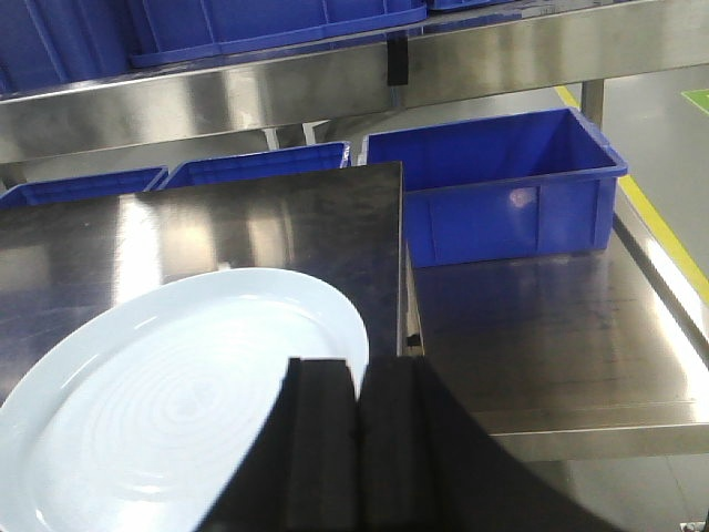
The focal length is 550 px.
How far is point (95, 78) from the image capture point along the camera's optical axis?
1.893ft

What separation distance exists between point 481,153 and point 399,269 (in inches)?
36.68

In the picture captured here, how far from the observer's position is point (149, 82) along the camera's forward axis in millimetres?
498

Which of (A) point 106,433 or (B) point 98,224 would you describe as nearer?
(A) point 106,433

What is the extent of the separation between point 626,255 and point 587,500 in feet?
1.553

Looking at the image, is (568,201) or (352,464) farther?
(568,201)

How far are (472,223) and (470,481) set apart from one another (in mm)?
987

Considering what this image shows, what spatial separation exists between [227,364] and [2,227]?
0.363 meters

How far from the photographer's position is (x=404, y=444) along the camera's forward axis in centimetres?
8.7

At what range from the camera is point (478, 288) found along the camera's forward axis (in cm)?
101.9

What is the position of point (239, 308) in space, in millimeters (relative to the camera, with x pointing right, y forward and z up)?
(-72, 341, -40)

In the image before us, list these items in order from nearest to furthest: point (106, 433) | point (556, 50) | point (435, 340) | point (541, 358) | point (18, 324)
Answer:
point (106, 433)
point (18, 324)
point (556, 50)
point (541, 358)
point (435, 340)

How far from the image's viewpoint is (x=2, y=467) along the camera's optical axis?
25.8 centimetres

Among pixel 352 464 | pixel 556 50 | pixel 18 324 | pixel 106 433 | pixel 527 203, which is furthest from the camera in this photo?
pixel 527 203

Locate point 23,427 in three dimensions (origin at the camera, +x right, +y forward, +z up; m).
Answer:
(-0.168, 0.280, -0.093)

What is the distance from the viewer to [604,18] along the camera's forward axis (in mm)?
441

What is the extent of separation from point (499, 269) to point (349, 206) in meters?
0.673

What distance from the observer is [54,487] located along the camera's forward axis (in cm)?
25.3

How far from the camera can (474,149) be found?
4.035 ft

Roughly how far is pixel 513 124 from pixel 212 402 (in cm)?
105.0

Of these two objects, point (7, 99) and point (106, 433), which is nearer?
point (106, 433)

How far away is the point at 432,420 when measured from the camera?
0.091 meters

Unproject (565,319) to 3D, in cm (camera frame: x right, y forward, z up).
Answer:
(34.3, 90.2, -12.3)
